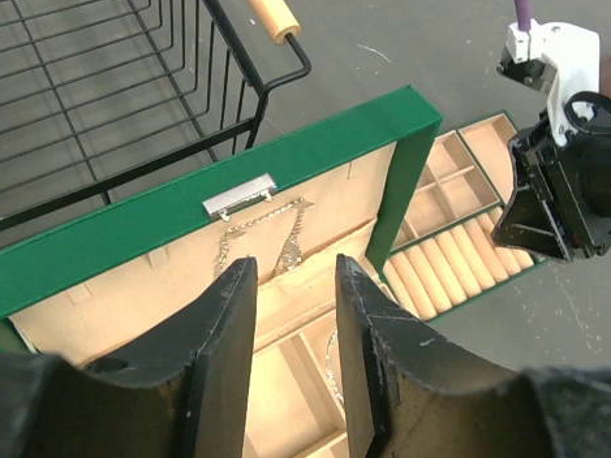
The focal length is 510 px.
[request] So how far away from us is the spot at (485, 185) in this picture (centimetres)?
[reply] ~49.6 cm.
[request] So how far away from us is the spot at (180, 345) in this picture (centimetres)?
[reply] ~8.4 cm.
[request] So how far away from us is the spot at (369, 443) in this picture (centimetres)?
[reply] ~7.7 cm.
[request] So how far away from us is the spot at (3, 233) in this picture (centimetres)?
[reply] ~40.0 cm.
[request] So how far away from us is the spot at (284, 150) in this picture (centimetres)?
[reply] ~23.9 cm.
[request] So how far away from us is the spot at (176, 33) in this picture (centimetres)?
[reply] ~50.6 cm.
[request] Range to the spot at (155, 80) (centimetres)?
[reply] ~47.6 cm.
